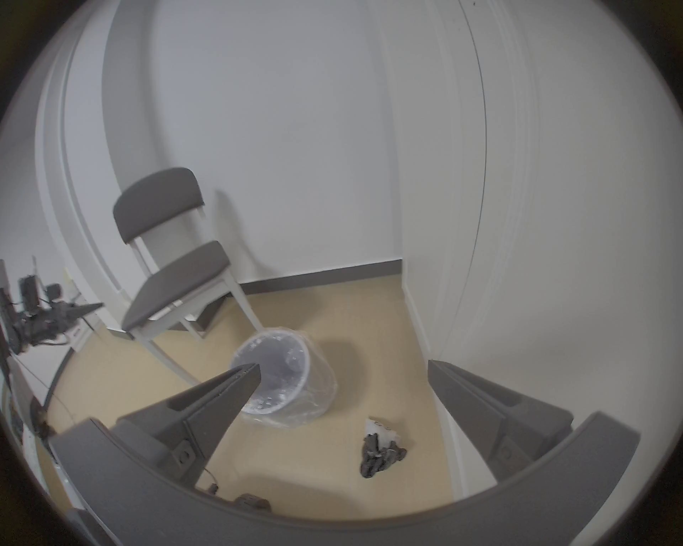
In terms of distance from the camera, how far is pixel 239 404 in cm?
6.6

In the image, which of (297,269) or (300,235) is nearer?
(300,235)

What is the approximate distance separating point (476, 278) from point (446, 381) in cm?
20.6

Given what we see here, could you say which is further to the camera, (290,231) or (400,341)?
(290,231)

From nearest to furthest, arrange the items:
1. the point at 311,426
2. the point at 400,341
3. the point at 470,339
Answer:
the point at 470,339
the point at 311,426
the point at 400,341

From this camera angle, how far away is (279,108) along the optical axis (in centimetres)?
54.5

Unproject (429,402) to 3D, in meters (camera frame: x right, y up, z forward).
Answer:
(0.269, -0.391, 0.455)

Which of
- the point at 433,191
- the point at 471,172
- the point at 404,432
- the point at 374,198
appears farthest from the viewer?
the point at 374,198

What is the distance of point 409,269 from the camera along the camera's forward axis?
590 mm

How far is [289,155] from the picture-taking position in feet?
2.15

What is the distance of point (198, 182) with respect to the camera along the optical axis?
0.69 metres

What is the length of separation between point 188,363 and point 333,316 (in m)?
0.77

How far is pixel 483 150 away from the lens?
0.15 meters

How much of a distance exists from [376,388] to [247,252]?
867 mm

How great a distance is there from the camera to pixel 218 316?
37.51 inches

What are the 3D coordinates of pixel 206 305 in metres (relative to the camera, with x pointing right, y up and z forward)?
(-0.772, -0.185, 0.907)

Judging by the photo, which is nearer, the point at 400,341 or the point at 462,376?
the point at 462,376

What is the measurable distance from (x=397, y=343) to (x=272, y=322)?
1.908 feet

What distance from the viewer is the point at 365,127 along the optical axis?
1.947 feet

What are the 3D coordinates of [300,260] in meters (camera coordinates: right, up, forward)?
(-0.207, 0.068, 0.939)

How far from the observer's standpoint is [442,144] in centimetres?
23.0

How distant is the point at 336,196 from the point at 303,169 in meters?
0.18

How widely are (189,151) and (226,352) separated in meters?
0.95
